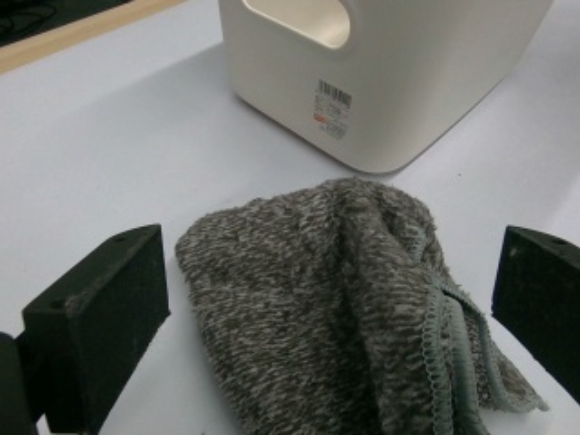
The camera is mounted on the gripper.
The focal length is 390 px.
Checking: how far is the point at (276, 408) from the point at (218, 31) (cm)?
They're about 37.3 centimetres apart.

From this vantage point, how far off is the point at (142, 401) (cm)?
Roughly 18.2 centimetres from the viewpoint.

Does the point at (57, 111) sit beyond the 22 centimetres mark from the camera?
yep

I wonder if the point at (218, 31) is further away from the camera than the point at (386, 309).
yep

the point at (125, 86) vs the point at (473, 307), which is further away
The point at (125, 86) is the more distant one.

